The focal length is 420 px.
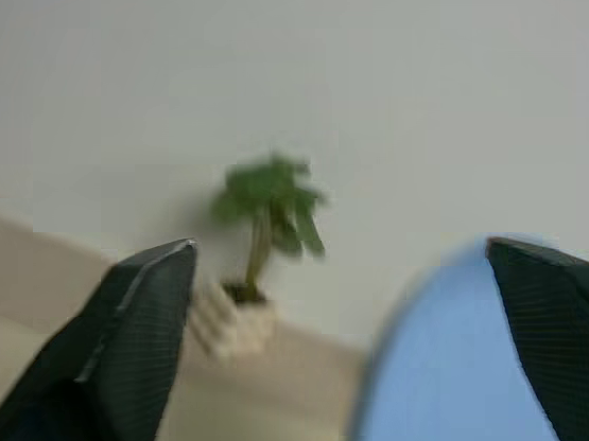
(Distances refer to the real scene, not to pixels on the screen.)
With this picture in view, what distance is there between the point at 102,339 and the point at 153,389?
0.064 feet

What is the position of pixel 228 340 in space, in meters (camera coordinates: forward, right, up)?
(0.554, -0.086, -0.158)

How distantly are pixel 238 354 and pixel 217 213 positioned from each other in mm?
206

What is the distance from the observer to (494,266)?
0.10m

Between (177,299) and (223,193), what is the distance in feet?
1.48

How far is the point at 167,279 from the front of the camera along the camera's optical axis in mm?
84

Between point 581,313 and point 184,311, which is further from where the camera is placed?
point 184,311

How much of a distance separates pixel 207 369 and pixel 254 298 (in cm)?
11.5

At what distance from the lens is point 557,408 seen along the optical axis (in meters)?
0.08

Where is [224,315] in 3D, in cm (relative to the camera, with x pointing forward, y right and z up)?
(55.1, -9.1, -12.3)

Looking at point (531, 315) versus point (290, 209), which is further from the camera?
point (290, 209)

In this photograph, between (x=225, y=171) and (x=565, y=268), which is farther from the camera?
(x=225, y=171)

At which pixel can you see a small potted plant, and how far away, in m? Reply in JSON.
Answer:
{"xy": [267, 205], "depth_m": 0.559}

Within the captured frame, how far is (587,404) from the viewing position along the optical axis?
6.8cm

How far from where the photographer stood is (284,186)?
545 mm

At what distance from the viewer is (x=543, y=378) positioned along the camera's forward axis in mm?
80

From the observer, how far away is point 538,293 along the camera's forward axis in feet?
0.27

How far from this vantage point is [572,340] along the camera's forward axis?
2.78 inches
